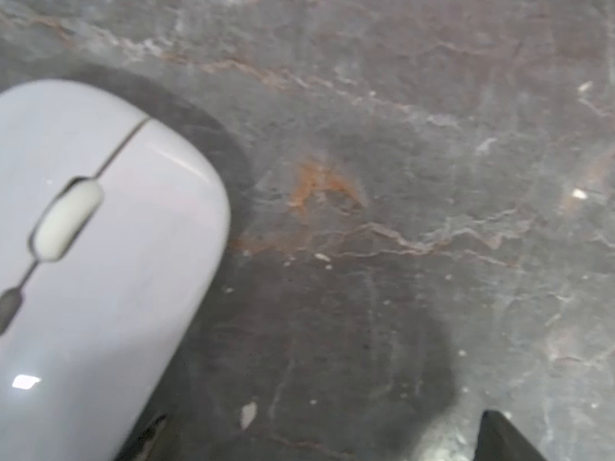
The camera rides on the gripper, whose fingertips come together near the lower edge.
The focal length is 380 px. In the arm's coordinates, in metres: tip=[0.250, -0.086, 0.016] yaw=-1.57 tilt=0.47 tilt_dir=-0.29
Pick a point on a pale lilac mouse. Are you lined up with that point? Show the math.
Pale lilac mouse: at (8, 319)
Going straight down, the gripper lands at: (320, 429)
Gap right in the picture ≈ -0.059 m
Gap up in the picture ≈ 0.035 m
Picture right, in the arm's axes = (cos(yaw), sin(yaw)) = (cos(-1.57), sin(-1.57)) = (0.001, -1.000)
Picture up, in the arm's axes = (-sin(yaw), cos(yaw)) = (1.000, 0.001)
Move = gap right × picture right + gap up × picture up = -0.059 × (0.001, -1.000) + 0.035 × (1.000, 0.001) = (0.035, 0.059) m
Goal = tip + move = (0.250, -0.086) + (0.035, 0.059) = (0.285, -0.027) m
Distance to move = √(0.035² + 0.059²) = 0.069 m
Lined up (within 0.02 m)? 0.069 ≥ 0.02, so no
